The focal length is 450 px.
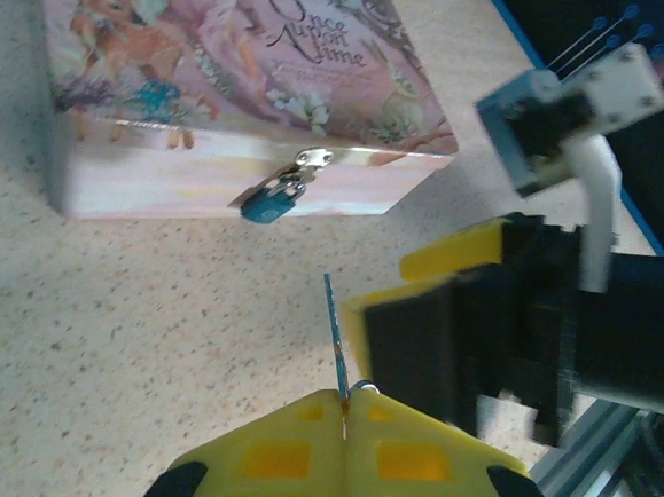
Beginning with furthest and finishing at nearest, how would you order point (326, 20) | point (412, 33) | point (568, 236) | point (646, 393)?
point (412, 33) → point (326, 20) → point (568, 236) → point (646, 393)

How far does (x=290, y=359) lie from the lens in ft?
0.88

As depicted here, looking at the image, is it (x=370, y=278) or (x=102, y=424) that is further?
(x=370, y=278)

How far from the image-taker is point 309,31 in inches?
11.03

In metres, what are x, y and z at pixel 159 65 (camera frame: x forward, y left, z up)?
(0.205, 0.079, 0.084)

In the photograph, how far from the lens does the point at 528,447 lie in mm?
335

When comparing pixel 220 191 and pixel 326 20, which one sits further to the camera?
pixel 326 20

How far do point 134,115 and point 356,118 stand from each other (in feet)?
0.41

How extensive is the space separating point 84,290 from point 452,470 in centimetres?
21.9

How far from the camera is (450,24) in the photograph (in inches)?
24.11

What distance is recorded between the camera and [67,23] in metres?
0.19

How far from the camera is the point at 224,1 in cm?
25.1

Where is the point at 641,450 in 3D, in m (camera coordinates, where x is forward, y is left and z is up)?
(0.400, -0.285, -0.186)

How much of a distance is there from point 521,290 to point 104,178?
18.9 cm

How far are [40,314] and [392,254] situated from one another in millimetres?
236

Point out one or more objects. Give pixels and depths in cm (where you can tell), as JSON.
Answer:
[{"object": "key", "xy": [335, 334]}, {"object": "pink tin box", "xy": [201, 46], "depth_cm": 22.5}]

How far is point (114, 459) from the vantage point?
7.97 inches

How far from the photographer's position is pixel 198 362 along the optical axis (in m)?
0.24
